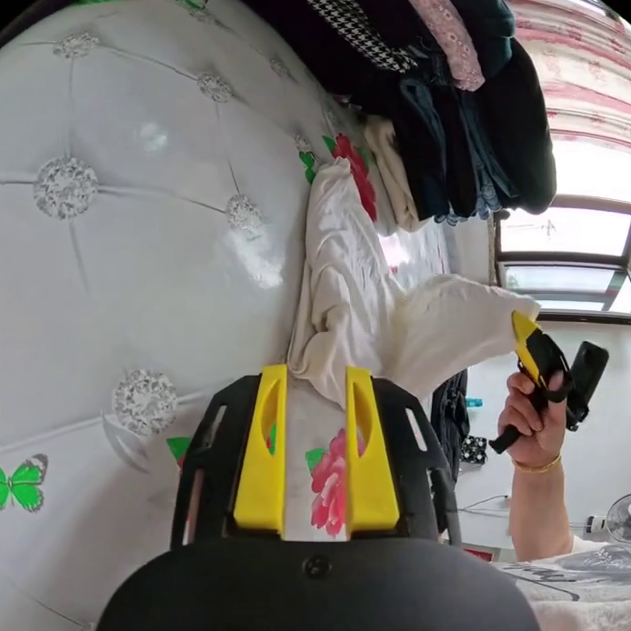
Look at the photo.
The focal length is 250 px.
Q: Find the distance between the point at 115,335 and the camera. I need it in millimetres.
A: Around 129 mm.
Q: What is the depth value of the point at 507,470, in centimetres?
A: Around 167.0 cm.
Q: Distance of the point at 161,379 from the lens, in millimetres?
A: Around 150 mm.
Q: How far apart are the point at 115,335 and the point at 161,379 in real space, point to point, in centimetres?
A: Around 4.3 cm.
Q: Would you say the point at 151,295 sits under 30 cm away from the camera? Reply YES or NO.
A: YES.
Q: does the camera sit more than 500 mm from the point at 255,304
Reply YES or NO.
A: NO.
